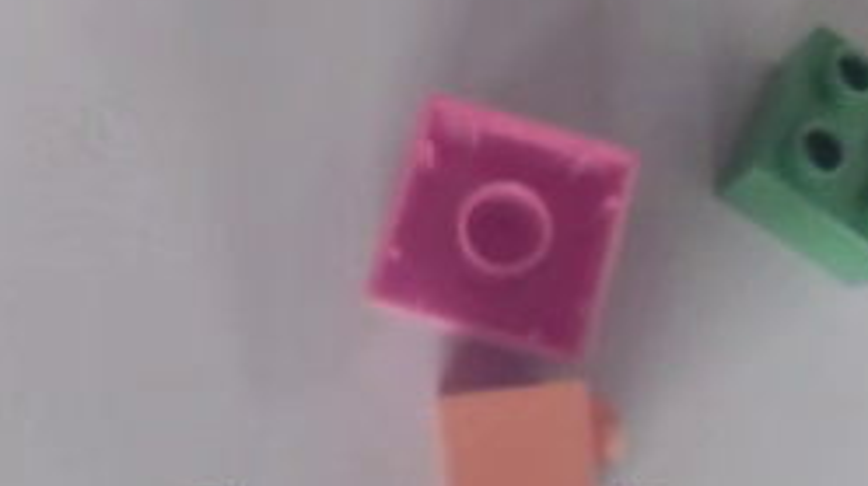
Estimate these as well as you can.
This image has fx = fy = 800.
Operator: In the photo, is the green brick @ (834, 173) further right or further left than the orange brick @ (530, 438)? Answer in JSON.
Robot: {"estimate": "right"}
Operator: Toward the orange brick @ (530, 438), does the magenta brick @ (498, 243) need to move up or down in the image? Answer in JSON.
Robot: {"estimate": "down"}
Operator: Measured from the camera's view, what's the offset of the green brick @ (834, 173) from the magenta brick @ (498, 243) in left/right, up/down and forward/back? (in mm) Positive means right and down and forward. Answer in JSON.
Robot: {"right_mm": 52, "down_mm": -12, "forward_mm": -2}
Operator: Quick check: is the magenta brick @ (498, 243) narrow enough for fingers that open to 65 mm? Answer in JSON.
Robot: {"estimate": true}
